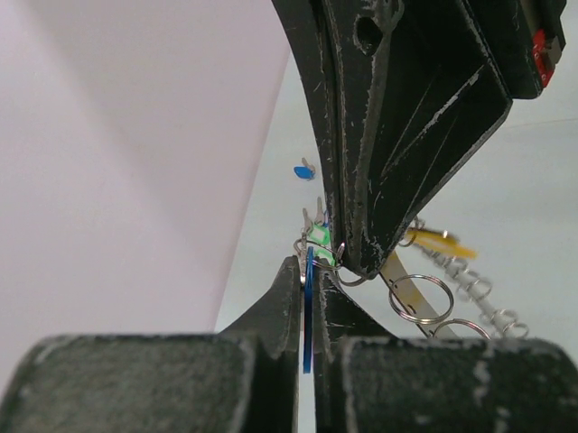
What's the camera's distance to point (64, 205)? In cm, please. 61.0 cm
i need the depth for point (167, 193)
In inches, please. 27.6 in
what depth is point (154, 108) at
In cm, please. 67.9 cm
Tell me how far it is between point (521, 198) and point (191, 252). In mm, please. 554 mm
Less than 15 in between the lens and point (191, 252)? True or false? false
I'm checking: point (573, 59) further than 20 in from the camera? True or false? false
